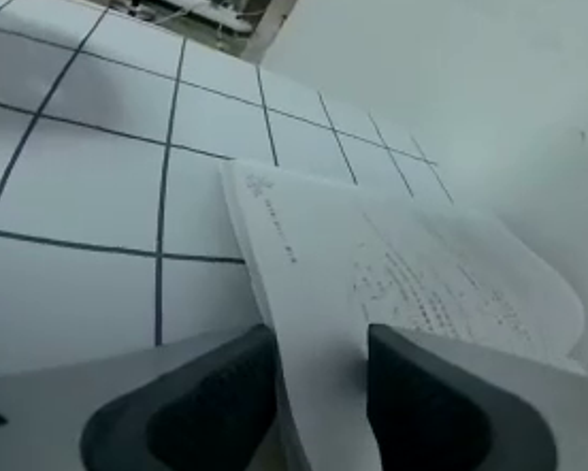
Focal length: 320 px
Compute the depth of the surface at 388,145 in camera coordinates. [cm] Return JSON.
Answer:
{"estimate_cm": 31.2}
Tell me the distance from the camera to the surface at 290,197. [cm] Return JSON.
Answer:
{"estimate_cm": 16.2}
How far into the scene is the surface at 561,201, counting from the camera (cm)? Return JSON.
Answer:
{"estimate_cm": 24.8}
